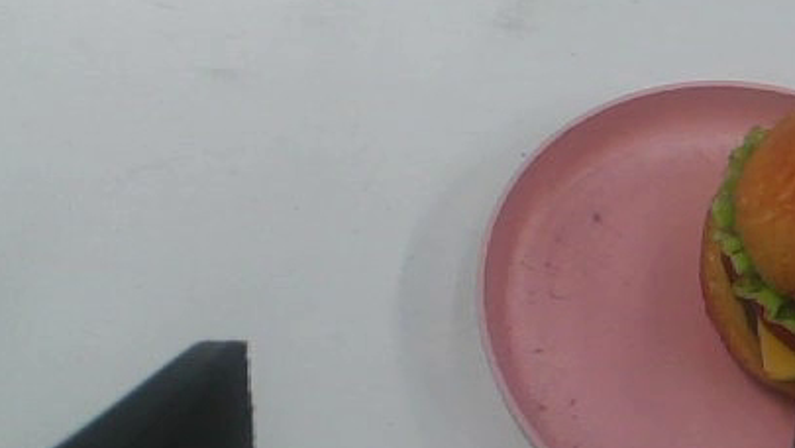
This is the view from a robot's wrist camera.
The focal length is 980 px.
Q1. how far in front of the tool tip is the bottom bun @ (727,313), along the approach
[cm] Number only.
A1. 20.9

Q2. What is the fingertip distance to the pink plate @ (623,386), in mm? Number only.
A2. 257

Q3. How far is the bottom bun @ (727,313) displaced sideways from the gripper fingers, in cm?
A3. 7.8 right

